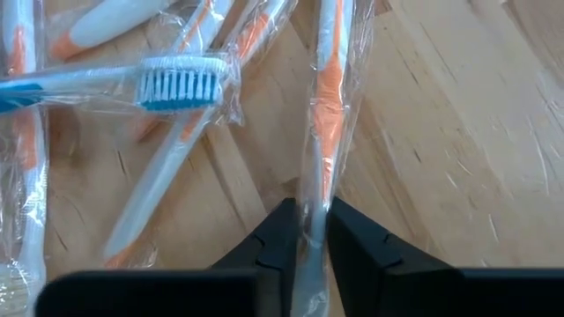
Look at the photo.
- camera depth of the blue-bristled toothbrush @ (181, 84) (meters): 0.086
- the blue-bristled toothbrush @ (181, 84) distance from the orange toothbrush @ (325, 114) (meters): 0.048
- the spot at (331, 12) camera range (meters): 0.106
- the spot at (163, 48) observed depth (meters): 0.117
- the orange toothbrush @ (325, 114) distance to camera (meters): 0.099
